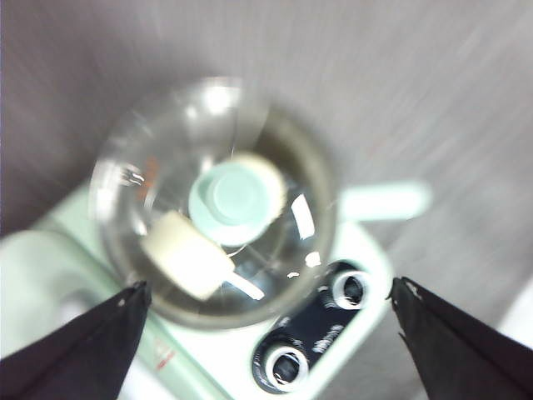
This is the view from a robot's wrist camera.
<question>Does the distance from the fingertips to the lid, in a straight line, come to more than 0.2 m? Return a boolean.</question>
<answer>False</answer>
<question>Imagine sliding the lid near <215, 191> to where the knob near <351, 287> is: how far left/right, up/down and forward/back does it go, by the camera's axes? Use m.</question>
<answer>0.096 m to the right, then 0.078 m down, then 0.125 m forward.</answer>
